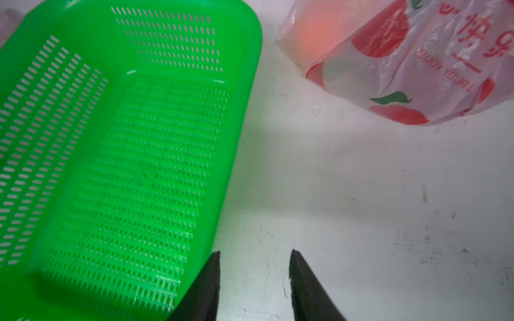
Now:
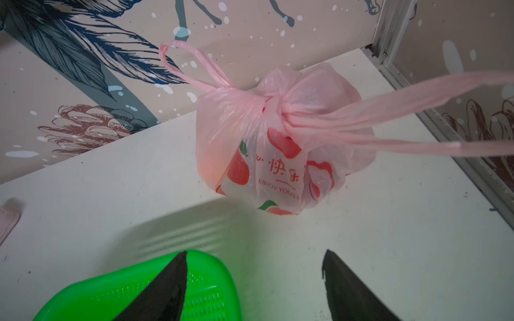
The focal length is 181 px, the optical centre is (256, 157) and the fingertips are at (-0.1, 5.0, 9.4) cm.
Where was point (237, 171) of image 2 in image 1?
[380, 32]
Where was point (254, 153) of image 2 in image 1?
[439, 2]
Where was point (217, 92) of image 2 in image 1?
out of view
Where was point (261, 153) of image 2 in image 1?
[460, 0]
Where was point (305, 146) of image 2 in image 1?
out of view
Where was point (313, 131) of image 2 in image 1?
out of view
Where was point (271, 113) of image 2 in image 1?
out of view
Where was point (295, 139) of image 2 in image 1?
out of view
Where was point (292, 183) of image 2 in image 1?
[484, 61]
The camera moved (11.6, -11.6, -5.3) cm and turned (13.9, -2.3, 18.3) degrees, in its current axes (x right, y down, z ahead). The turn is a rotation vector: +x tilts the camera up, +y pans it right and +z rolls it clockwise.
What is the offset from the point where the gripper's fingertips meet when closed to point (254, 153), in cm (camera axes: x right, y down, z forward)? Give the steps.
Same point in image 1: (439, 2)
Lens distortion: small
Corrected for the turn = (439, 2) rotated by (-13.9, 2.3, -18.3) degrees = (375, 22)
Shift in y = 22 − 153 = -131 px
Pixels from centre = 22 − 157 = -135 px
Depth = (focal length × move down − pixels from centre × move ahead) ÷ shift = (181 × (-11.6) − (-135) × (-5.3)) ÷ (-131) = (-2099.6 − 715.5) ÷ (-131) = -2815.1 ÷ (-131) = 21.5 cm
Right of the camera = (x − centre x) × depth ÷ focal length = (254 − 256) × 21.5 ÷ 181 = -0.2 cm
Down from the camera = (y − centre y) × depth ÷ focal length = (153 − 157) × 21.5 ÷ 181 = -0.5 cm
Offset = (right, down, depth) − fingertips = (-0.2, -0.5, 21.5) − (-0.1, 5.0, 9.4) = (-0.1, -5.5, 12.1) cm
Between the fingers? no
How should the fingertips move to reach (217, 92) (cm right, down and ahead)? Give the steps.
Same point in image 1: out of view, so can't triangulate
Depth by eye ≈ 22.3 cm
Right of the camera ≈ -4.8 cm
Down from the camera ≈ -7.5 cm
Offset = (right, down, depth) − fingertips = (-4.8, -7.5, 22.3) − (-0.1, 5.0, 9.4) = (-4.7, -12.5, 12.9) cm
Between the fingers? no
